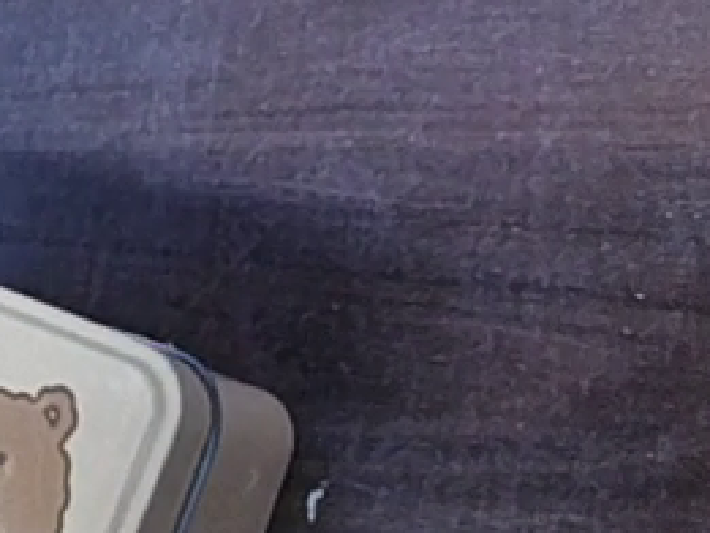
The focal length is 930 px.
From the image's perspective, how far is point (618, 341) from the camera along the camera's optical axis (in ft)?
0.561

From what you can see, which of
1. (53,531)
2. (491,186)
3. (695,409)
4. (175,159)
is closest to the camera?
(53,531)

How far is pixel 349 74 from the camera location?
8.01 inches

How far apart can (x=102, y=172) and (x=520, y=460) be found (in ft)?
0.398

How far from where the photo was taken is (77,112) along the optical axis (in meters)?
0.228

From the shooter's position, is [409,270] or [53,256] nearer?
[409,270]

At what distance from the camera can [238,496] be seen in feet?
0.550

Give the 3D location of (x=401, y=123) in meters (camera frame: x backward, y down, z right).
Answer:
(-0.196, -0.030, 0.010)

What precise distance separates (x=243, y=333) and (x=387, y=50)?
0.229 feet

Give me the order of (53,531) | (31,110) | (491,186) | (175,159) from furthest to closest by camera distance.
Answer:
(31,110) > (175,159) > (491,186) > (53,531)

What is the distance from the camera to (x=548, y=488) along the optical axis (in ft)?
0.554

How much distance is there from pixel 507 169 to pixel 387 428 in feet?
0.187

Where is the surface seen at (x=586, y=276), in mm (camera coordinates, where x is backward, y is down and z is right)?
(-176, 2, 45)

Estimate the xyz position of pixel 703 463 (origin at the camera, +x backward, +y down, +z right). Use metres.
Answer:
(-0.160, 0.035, 0.065)

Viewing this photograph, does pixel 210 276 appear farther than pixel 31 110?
No

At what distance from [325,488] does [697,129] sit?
0.103 m

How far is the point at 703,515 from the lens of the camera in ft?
0.519

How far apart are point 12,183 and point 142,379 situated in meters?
0.110

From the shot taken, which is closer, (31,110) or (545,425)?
(545,425)

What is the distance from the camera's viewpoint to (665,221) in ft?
0.567

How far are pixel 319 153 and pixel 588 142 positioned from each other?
58 millimetres

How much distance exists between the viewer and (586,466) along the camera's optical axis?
0.550 feet

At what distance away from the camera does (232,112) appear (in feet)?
0.694
